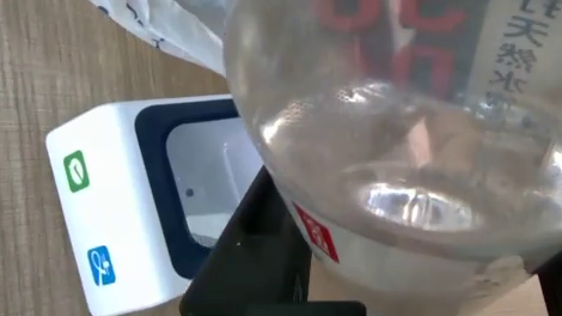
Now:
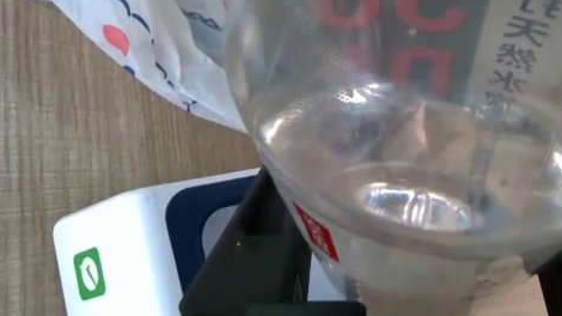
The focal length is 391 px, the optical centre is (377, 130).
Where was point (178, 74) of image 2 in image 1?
[147, 15]
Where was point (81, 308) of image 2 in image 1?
[72, 199]
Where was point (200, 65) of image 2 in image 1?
[167, 7]
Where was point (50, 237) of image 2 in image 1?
[44, 146]
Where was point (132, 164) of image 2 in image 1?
[110, 92]
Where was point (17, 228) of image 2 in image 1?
[16, 136]
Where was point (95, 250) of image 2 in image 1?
[79, 152]
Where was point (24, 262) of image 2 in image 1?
[24, 163]
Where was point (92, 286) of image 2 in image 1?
[79, 181]
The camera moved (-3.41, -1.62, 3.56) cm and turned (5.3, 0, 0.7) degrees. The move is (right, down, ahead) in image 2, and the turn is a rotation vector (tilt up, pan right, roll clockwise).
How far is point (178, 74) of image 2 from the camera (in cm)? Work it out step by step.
In image 1: (147, 15)
Lens distortion: small
Without the rotation = (147, 15) rotated by (-5.3, 0, -0.7) degrees = (151, 56)
Shift in x = 151 - 178 = -27 px
Pixels from centre = 151 - 377 = -226 px
Depth = (focal length * move right - pixels from centre * move ahead) / shift = (391 * (-3.41) - (-226) * 3.56) / (-27) = (-1333.31 - (-804.56)) / (-27) = -528.75 / (-27) = 19.6 cm
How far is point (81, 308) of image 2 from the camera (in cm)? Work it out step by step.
In image 1: (72, 199)
Lens distortion: small
Without the rotation = (72, 199) rotated by (-5.3, 0, -0.7) degrees = (67, 241)
Shift in y = 241 - 308 = -67 px
Pixels from centre = 241 - 130 = 111 px
Depth = (focal length * move down - pixels from centre * move ahead) / shift = (391 * (-1.62) - 111 * 3.56) / (-67) = (-633.42 - 395.16) / (-67) = -1028.58 / (-67) = 15.4 cm
